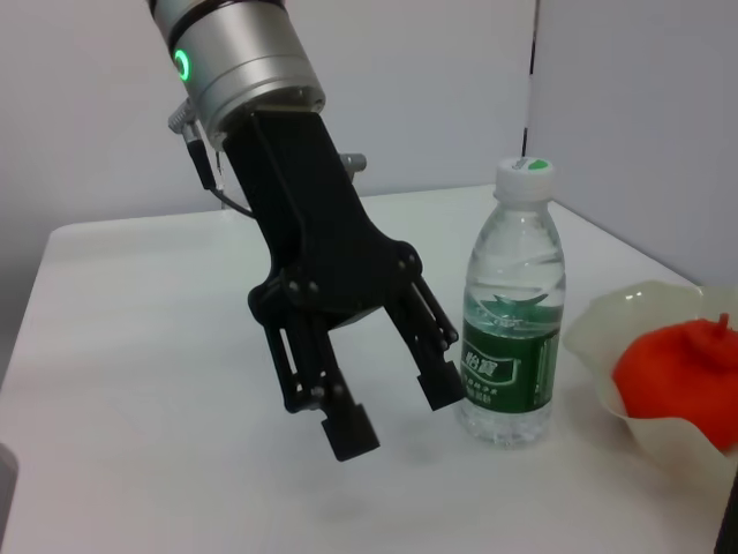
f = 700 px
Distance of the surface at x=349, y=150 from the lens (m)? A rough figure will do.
~0.89 metres
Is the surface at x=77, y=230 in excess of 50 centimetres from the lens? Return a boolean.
True
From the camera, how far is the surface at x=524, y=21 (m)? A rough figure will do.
~0.88 metres
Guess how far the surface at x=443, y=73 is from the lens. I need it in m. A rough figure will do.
~0.88 metres
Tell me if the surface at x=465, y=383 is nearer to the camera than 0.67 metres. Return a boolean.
True
